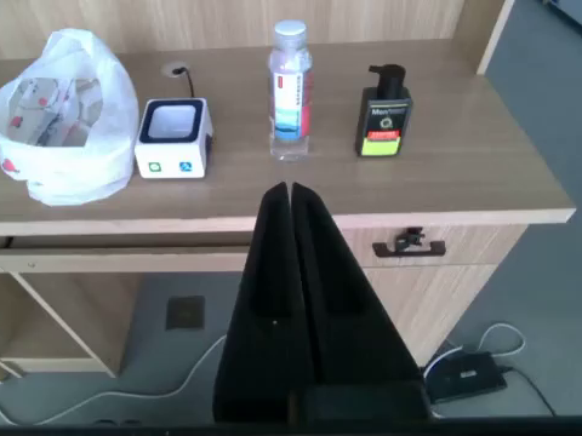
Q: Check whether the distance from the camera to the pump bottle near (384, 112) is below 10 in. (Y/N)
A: N
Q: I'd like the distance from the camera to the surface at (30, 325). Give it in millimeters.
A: 1010
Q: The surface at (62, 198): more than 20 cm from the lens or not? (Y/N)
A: Y
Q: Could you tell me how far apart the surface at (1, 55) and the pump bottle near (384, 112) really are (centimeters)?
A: 83.3
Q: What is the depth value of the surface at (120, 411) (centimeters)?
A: 98.8
